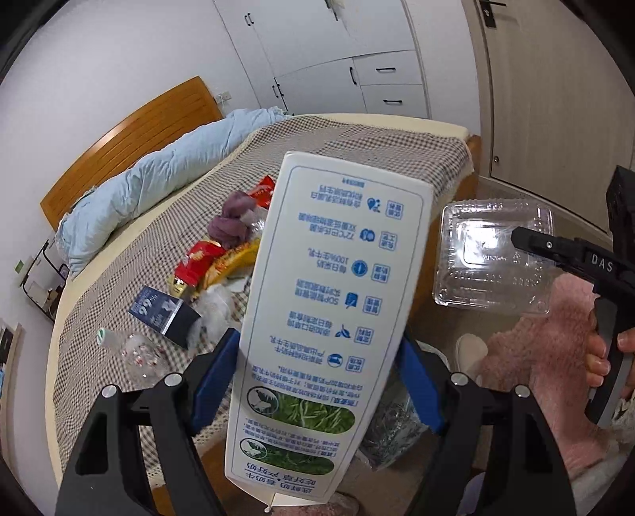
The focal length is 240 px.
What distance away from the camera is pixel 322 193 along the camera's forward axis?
0.092 m

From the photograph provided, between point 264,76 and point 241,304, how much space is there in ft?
7.190

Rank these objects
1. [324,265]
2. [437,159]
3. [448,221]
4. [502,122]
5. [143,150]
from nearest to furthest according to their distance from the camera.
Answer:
[324,265]
[448,221]
[437,159]
[502,122]
[143,150]

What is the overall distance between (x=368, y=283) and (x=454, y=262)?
0.217 metres

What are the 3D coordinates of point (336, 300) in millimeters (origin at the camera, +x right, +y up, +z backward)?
(8, -12, -94)

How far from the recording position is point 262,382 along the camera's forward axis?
0.099 meters

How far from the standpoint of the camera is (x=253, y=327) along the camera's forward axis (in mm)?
98

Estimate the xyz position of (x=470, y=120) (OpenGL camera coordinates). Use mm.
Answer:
(774, 740, -869)

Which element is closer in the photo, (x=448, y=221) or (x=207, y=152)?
(x=448, y=221)

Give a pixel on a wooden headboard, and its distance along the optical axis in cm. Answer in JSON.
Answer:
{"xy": [131, 139], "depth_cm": 134.1}

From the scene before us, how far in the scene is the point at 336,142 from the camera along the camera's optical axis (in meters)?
0.677

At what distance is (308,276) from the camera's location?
0.094 metres

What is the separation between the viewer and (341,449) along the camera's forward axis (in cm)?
9.5

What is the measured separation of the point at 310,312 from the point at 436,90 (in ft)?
4.457

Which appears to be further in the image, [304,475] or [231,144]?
[231,144]

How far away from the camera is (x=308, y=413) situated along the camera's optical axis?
0.097m

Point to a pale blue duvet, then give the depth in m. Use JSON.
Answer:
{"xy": [151, 187], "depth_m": 0.866}

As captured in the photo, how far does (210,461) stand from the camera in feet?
0.906

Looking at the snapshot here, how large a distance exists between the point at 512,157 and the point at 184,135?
5.440 ft
